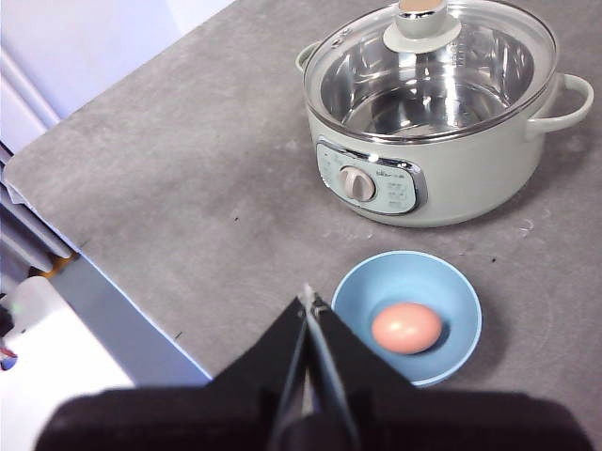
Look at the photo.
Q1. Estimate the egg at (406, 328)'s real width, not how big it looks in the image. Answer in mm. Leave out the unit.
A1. 59

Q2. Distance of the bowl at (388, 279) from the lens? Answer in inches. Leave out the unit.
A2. 15.7

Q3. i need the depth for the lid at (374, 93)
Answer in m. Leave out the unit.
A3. 0.506

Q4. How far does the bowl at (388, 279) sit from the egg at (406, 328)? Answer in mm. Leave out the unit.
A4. 54

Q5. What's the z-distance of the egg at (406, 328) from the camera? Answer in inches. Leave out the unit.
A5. 14.2

